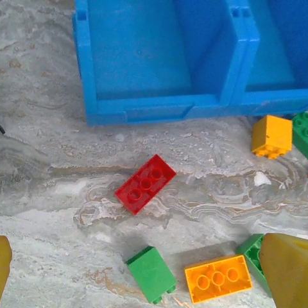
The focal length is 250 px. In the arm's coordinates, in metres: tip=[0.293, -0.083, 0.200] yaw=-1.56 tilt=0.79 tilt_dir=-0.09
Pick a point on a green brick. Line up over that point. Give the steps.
Green brick: pixel (151, 274)
Spot straight below the gripper: (116, 245)
Gap right in the image: about 0.032 m
Gap up in the image: about -0.024 m
Image right, in the arm's axes = (cos(yaw), sin(yaw)) = (cos(-1.56), sin(-1.56)) = (0.011, -1.000)
Image up, in the arm's axes = (-sin(yaw), cos(yaw)) = (1.000, 0.011)
Move = gap right * image right + gap up * image up = 0.032 * (0.011, -1.000) + (-0.024) * (1.000, 0.011) = (-0.024, -0.032) m
Goal = tip + move = (0.293, -0.083) + (-0.024, -0.032) = (0.269, -0.115) m
Length of the move = sqrt((-0.024)^2 + (-0.032)^2) = 0.040 m
Lined up before moving (within 0.02 m)? 0.040 >= 0.02, so no
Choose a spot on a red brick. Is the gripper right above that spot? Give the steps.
Red brick: pixel (145, 183)
Spot straight below the gripper: (116, 245)
Gap right in the image: about 0.029 m
Gap up in the image: about 0.064 m
Image right, in the arm's axes = (cos(yaw), sin(yaw)) = (cos(-1.56), sin(-1.56)) = (0.011, -1.000)
Image up, in the arm's axes = (-sin(yaw), cos(yaw)) = (1.000, 0.011)
Move = gap right * image right + gap up * image up = 0.029 * (0.011, -1.000) + 0.064 * (1.000, 0.011) = (0.064, -0.028) m
Goal = tip + move = (0.293, -0.083) + (0.064, -0.028) = (0.357, -0.111) m
Length of the move = sqrt(0.064^2 + (-0.028)^2) = 0.070 m
Lined up (within 0.02 m)? 0.070 >= 0.02, so no
